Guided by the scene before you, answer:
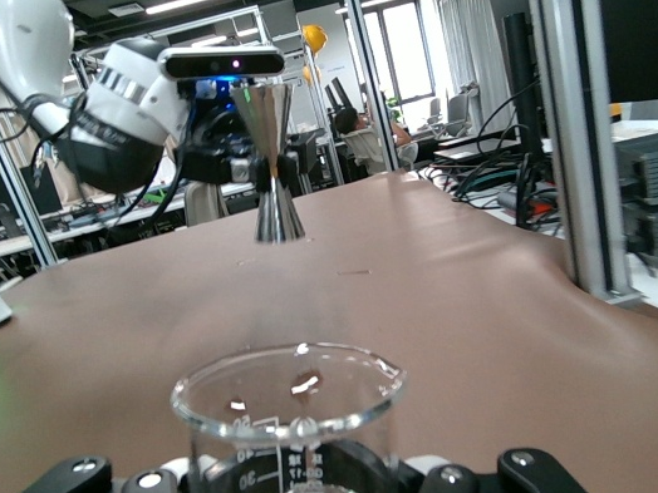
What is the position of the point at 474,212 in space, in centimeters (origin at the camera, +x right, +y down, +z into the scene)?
(26.1, -6.1, 86.7)

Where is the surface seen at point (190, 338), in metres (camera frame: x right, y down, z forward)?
(-0.183, 0.121, 0.647)

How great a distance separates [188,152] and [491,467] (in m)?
0.346

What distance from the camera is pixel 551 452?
292 mm

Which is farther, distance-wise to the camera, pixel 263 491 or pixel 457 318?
pixel 457 318

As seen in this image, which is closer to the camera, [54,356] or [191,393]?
[191,393]

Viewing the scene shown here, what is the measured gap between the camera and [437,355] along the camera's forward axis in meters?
0.437

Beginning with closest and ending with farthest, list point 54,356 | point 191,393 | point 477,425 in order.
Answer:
point 191,393 < point 477,425 < point 54,356

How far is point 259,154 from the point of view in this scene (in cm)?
38.9

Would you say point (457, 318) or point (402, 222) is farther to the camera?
point (402, 222)

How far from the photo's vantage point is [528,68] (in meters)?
0.921

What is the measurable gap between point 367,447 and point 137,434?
0.412 meters

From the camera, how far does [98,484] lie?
10.2 cm

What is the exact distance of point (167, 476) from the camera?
110 mm

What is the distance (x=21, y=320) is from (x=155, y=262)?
0.306 m

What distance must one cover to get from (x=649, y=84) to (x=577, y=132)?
1.414 ft

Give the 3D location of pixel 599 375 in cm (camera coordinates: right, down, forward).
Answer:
(19.9, 9.5, 34.7)

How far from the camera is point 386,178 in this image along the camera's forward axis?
1479 mm

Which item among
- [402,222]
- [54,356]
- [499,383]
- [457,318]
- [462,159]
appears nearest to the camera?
[499,383]

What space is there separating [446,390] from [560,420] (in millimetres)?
91

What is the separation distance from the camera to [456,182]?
3.800 feet

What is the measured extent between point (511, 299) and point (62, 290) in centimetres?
107.0

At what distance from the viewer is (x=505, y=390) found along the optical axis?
0.362 metres
